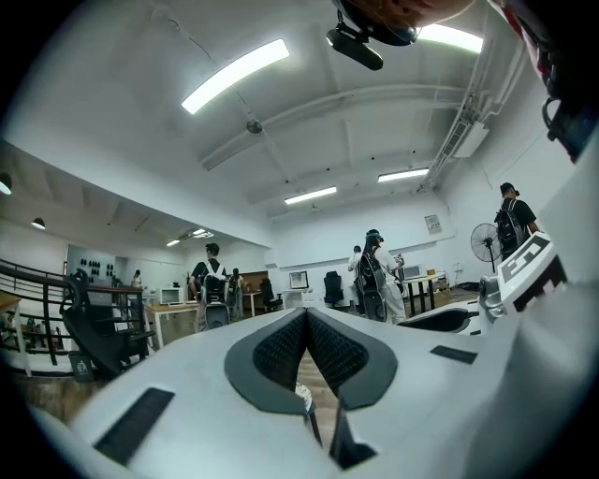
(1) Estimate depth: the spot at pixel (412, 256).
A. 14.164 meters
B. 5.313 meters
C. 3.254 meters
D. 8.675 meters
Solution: C
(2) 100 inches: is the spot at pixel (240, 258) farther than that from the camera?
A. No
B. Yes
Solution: B
